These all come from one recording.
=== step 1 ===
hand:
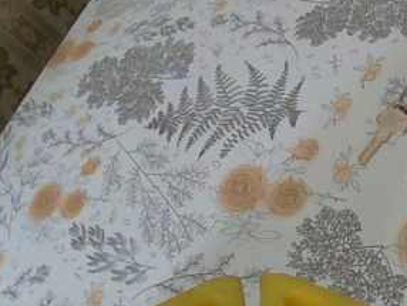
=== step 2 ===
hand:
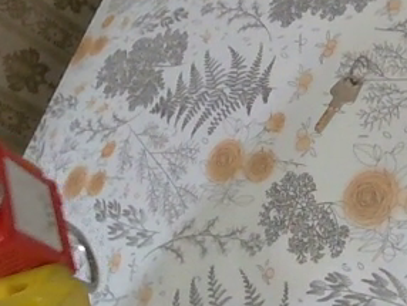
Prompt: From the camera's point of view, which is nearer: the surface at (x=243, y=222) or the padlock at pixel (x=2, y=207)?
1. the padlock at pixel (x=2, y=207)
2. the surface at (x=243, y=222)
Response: 1

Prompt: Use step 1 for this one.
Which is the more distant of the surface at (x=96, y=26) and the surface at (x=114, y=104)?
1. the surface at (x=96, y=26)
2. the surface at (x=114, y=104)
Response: 1

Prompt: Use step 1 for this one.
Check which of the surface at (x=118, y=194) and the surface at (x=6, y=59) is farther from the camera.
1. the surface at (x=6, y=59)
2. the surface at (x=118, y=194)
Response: 1

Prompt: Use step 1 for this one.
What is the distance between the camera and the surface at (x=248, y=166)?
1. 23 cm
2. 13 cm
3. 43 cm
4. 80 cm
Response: 3

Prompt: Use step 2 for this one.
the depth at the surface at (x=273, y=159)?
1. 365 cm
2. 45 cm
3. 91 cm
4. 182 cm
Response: 2

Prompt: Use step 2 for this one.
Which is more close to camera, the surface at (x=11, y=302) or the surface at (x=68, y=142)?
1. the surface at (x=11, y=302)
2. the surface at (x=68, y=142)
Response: 1

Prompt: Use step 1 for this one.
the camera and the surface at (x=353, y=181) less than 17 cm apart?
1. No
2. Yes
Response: 1

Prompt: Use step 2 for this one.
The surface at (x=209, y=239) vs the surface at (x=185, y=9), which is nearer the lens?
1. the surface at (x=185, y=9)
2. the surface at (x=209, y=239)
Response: 2

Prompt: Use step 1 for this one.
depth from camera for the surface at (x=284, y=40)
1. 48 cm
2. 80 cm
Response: 1

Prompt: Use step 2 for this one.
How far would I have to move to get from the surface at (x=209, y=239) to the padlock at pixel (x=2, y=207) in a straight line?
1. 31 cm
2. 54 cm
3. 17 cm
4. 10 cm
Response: 1

